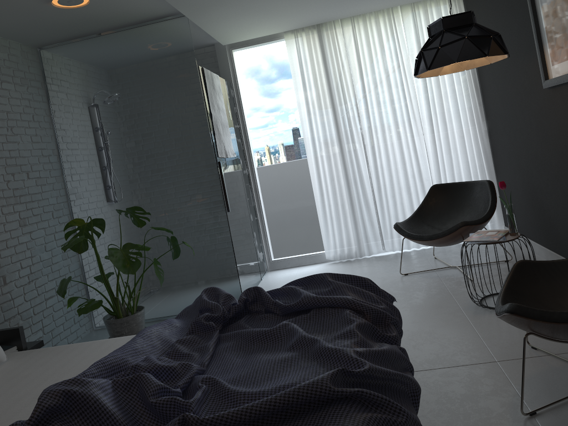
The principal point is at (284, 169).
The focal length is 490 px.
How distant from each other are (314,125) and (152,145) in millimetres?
1770

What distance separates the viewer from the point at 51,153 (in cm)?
425

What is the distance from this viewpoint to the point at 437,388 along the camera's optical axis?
232 centimetres

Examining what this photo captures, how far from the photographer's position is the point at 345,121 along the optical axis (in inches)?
202

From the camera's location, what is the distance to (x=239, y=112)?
17.5 feet

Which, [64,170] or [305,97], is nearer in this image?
[64,170]

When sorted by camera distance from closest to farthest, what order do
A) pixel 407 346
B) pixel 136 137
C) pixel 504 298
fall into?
pixel 504 298, pixel 407 346, pixel 136 137

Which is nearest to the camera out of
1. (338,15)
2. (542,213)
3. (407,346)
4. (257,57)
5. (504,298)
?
(504,298)

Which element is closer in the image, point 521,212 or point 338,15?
point 521,212

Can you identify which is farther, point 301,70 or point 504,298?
point 301,70

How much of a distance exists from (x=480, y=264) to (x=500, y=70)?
1679 mm

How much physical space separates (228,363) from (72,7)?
2.89 meters

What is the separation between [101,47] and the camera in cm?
425

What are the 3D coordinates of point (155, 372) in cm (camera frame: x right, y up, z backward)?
(-44, -69, -167)

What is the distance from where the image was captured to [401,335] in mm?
1946

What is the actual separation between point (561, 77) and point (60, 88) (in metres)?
3.90

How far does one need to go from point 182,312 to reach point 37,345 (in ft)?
4.80

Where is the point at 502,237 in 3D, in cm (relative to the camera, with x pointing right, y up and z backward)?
(140, -44, -314)

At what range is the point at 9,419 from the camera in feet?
6.02

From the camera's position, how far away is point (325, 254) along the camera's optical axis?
5223 millimetres

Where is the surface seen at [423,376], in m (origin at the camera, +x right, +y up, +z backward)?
(0.70, -1.04, -2.45)

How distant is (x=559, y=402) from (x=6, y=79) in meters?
4.14

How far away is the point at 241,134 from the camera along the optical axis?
17.5 feet
